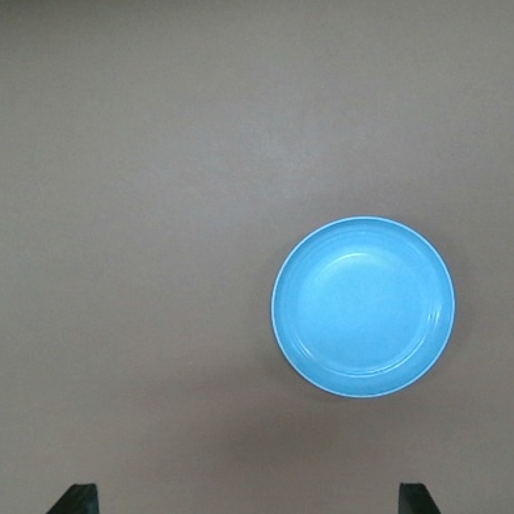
Would a ruler show the blue plate @ [363, 299] as wider than 400mm? Yes or no? -> no
